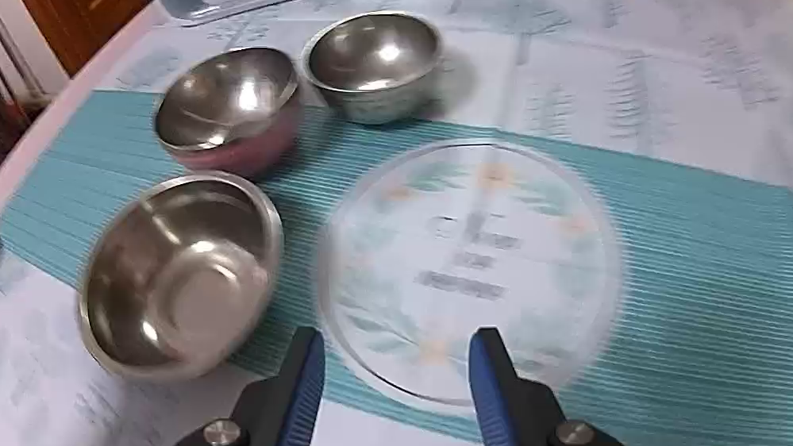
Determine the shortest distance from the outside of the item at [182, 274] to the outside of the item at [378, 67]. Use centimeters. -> 8.5 centimetres
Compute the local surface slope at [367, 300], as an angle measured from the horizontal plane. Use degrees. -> 1°
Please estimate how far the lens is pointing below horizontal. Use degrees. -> 54°
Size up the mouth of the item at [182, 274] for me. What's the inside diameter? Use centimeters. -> 13.8 centimetres
